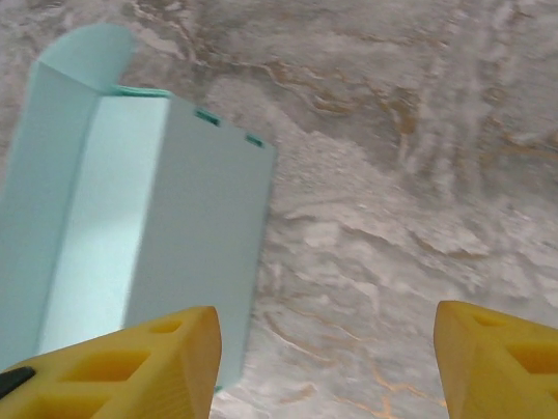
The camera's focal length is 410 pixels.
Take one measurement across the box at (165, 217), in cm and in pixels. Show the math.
Real size ≈ 13.9 cm
Endpoints: (0, 191), (263, 233)
Apparent size = √((263 - 0)² + (233 - 191)²) = 266 px
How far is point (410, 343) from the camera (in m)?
0.21
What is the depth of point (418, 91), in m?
0.24
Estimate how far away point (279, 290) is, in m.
0.25
